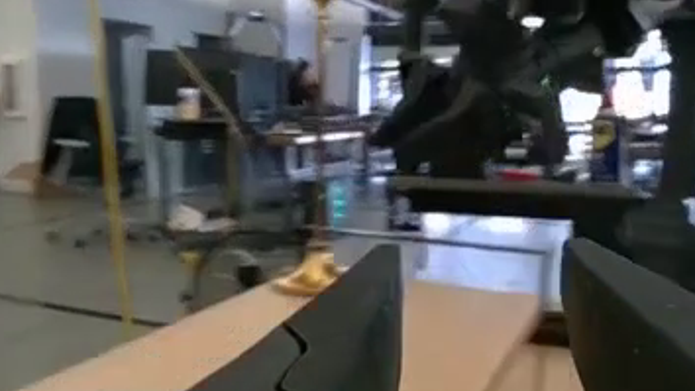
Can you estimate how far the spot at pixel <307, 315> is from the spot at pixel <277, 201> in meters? 4.75
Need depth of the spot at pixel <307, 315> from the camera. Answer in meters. 0.08
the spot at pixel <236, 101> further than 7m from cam nope
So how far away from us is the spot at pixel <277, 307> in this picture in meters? 0.44
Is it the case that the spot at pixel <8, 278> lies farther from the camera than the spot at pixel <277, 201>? nope
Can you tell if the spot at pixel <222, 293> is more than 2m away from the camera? yep
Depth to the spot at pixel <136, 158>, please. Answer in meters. 5.01
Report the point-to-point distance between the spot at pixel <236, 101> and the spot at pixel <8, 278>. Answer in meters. 1.71
